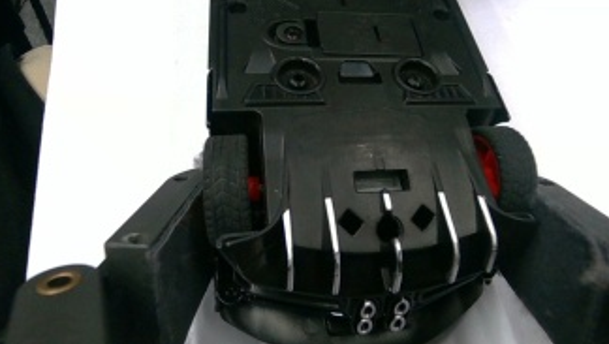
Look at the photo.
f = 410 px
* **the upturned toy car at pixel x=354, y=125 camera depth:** 8 centimetres
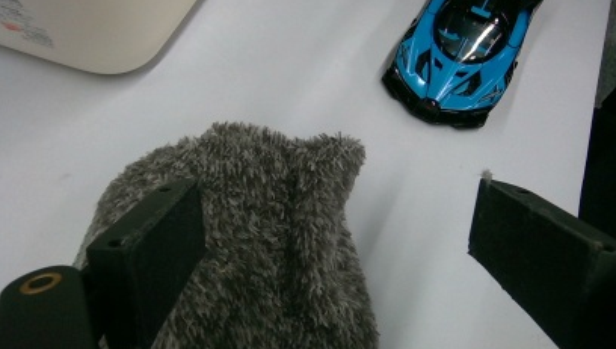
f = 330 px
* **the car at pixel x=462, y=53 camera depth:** 19 centimetres
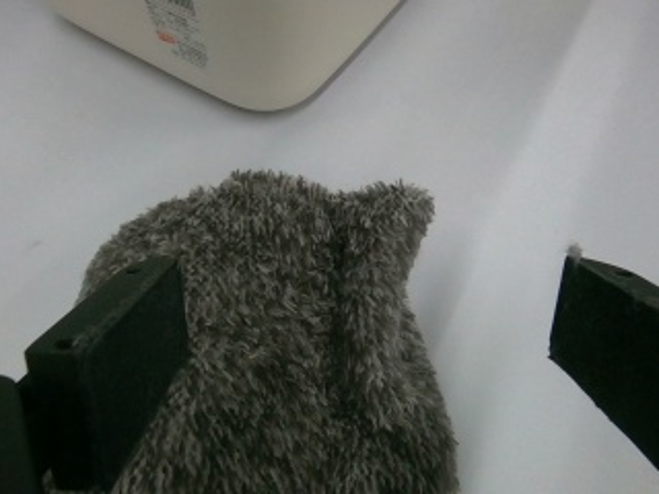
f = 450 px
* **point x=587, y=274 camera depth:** 8 centimetres
